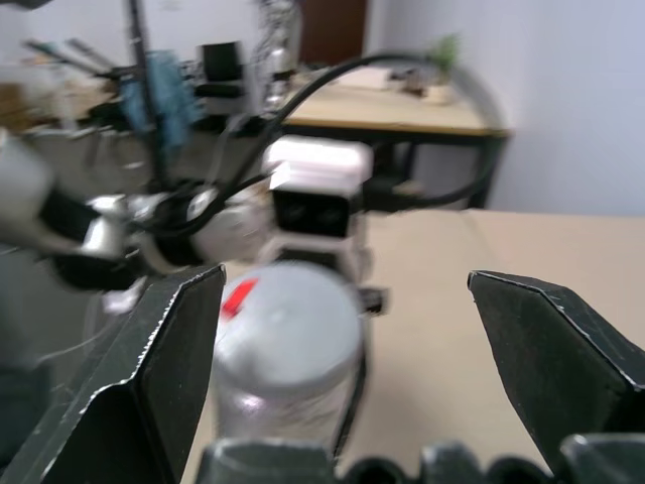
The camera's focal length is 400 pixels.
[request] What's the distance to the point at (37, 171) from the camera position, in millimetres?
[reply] Approx. 284 millimetres.
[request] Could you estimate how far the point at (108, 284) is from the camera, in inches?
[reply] Approx. 12.8 inches.
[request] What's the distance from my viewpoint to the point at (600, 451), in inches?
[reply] Approx. 2.0 inches.
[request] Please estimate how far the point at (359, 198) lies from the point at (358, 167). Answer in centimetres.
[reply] Approx. 1.5 centimetres.
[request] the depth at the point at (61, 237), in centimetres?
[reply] Approx. 30.1 centimetres.
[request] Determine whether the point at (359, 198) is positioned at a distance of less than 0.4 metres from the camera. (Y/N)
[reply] Y.
